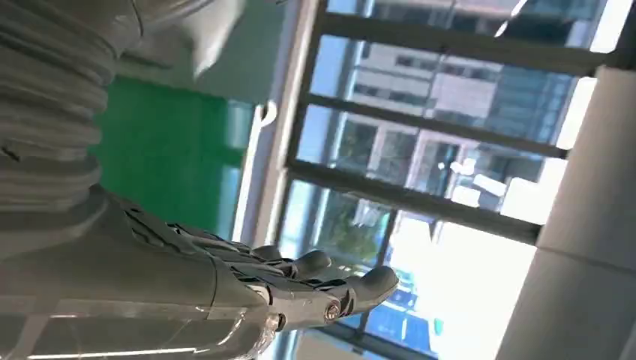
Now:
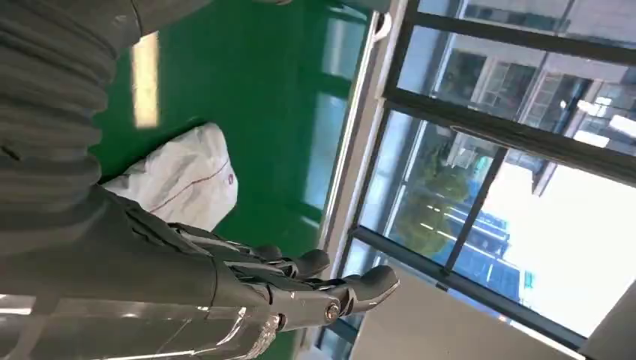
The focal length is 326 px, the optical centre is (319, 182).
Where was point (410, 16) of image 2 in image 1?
[304, 97]
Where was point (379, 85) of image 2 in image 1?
[280, 157]
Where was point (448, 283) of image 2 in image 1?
[364, 346]
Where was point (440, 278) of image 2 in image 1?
[356, 342]
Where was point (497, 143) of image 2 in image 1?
[389, 205]
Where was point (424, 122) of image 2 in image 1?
[327, 188]
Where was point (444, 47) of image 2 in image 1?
[337, 122]
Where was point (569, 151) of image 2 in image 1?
[450, 208]
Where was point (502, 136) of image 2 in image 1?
[393, 199]
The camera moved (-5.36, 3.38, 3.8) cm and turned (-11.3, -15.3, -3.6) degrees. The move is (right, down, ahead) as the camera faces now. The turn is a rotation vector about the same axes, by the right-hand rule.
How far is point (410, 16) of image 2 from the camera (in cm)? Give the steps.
In image 1: (304, 97)
Lens distortion: small
Corrected for the turn = (304, 97) rotated by (11.3, 15.3, 3.6) degrees = (403, 22)
Disparity in x = 403 - 410 = -7 px, too small to triangulate
Depth ~ 267.2 cm
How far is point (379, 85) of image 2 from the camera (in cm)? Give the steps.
In image 1: (280, 157)
Lens distortion: small
Corrected for the turn = (280, 157) rotated by (11.3, 15.3, 3.6) degrees = (372, 90)
Disparity in x = 372 - 379 = -7 px, too small to triangulate
Depth ~ 279.7 cm
